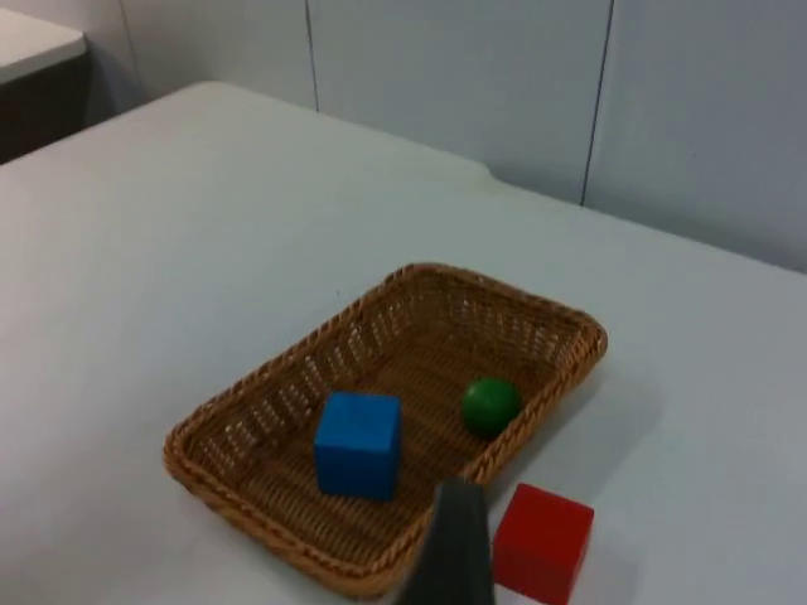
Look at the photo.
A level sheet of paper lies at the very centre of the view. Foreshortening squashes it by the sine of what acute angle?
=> 37 deg
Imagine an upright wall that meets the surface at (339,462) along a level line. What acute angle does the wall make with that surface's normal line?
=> 88 deg
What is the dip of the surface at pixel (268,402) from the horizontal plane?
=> 71 deg
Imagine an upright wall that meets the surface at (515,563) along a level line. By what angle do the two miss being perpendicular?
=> 86 deg
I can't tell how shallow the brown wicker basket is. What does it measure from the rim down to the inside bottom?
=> 5.1 cm
